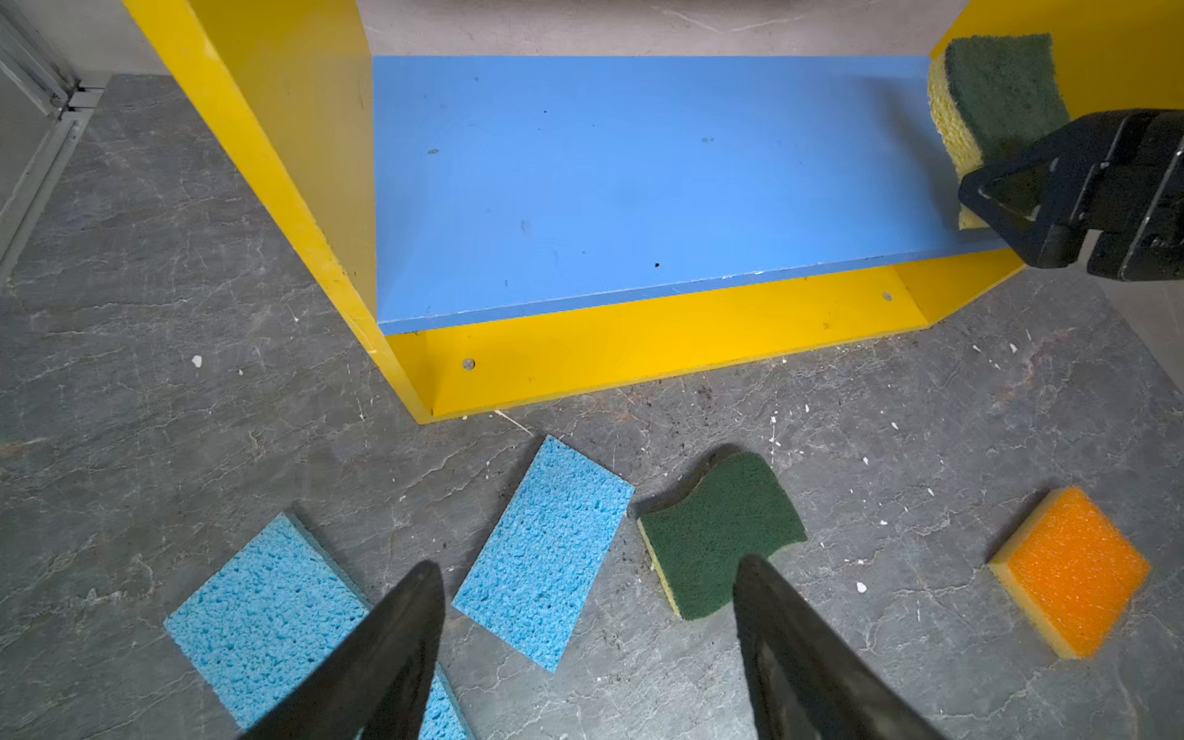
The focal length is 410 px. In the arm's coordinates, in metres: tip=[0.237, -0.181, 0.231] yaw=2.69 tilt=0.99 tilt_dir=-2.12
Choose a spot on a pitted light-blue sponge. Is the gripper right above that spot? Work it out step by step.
Pitted light-blue sponge: pixel (528, 584)
Spot straight below the gripper: (545, 599)
Error right in the picture: about -0.012 m
Error up in the picture: about 0.009 m
Picture right, in the arm's axes = (cos(yaw), sin(yaw)) = (cos(2.69), sin(2.69)) = (-0.900, 0.436)
Picture up, in the arm's axes = (-sin(yaw), cos(yaw)) = (-0.436, -0.900)
Move = error right * picture right + error up * picture up = -0.012 * (-0.900, 0.436) + 0.009 * (-0.436, -0.900) = (0.007, -0.013) m
New position = tip + move = (0.237, -0.181) + (0.007, -0.013) = (0.244, -0.194) m
Distance to move = sqrt(0.007^2 + (-0.013)^2) = 0.015 m
Lined up (within 0.02 m)? 0.015 < 0.02, so yes
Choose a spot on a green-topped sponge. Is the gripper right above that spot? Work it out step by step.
Green-topped sponge: pixel (737, 517)
Spot straight below the gripper: (545, 599)
Error right in the picture: about 0.136 m
Error up in the picture: about 0.048 m
Picture right, in the arm's axes = (cos(yaw), sin(yaw)) = (cos(2.69), sin(2.69)) = (-0.900, 0.436)
Picture up, in the arm's axes = (-sin(yaw), cos(yaw)) = (-0.436, -0.900)
Move = error right * picture right + error up * picture up = 0.136 * (-0.900, 0.436) + 0.048 * (-0.436, -0.900) = (-0.143, 0.016) m
New position = tip + move = (0.237, -0.181) + (-0.143, 0.016) = (0.094, -0.165) m
Distance to move = sqrt((-0.143)^2 + 0.016^2) = 0.144 m
Lined up (within 0.02 m)? 0.144 >= 0.02, so no
